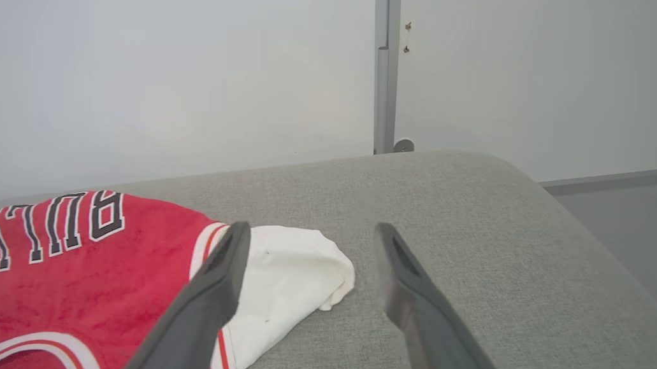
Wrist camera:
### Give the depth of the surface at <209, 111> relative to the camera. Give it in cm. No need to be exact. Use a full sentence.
The image puts the surface at <209, 111> at a depth of 53 centimetres.

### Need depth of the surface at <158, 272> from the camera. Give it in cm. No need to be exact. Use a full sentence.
Relative to the camera, the surface at <158, 272> sits at a depth of 23 centimetres.

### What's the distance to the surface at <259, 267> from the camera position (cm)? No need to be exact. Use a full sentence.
In camera coordinates, the surface at <259, 267> has a depth of 23 centimetres.

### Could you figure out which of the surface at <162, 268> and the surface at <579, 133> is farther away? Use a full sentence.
Of the pair the surface at <162, 268> and the surface at <579, 133>, the one farther out is the surface at <579, 133>.

